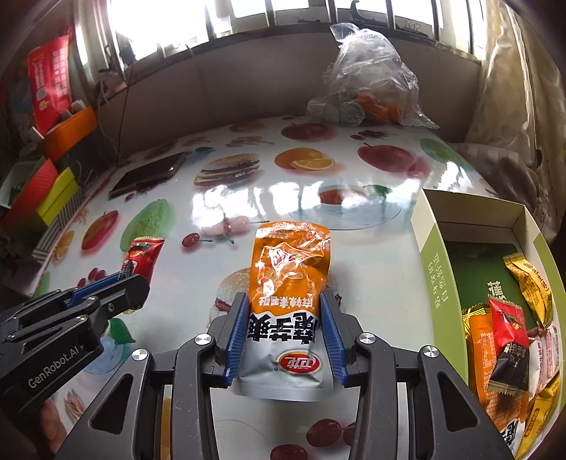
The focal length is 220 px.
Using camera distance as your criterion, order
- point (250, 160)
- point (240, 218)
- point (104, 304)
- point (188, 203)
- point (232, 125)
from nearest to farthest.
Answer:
point (104, 304), point (240, 218), point (188, 203), point (250, 160), point (232, 125)

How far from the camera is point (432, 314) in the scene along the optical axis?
0.376 feet

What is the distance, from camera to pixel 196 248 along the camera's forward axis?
0.626 feet

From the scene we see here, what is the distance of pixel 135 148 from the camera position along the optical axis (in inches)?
18.04

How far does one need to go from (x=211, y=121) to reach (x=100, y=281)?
1.529 ft

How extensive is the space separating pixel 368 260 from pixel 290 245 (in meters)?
0.063

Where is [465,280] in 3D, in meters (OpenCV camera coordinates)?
(0.142, 0.031, 0.123)

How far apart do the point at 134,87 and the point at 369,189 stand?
602mm

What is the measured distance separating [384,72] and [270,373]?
0.409 metres

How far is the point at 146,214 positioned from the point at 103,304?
19.1 centimetres

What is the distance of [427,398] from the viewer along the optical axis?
0.044 metres

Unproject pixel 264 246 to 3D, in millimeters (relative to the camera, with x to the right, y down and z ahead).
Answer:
(-12, 3, 145)

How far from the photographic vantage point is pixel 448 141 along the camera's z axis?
0.439 m

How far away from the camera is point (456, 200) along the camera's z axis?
139 millimetres

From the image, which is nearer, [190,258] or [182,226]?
[190,258]

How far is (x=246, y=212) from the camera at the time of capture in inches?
8.44

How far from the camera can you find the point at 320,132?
0.331 metres

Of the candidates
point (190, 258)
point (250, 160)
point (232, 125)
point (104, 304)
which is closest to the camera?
point (104, 304)

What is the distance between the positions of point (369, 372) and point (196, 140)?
47.9cm

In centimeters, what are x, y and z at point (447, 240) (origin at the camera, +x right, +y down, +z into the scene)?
(14.3, 0.0, 14.8)

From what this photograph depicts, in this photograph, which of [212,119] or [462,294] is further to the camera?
[212,119]

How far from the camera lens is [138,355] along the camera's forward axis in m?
0.062

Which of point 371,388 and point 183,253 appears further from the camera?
point 183,253
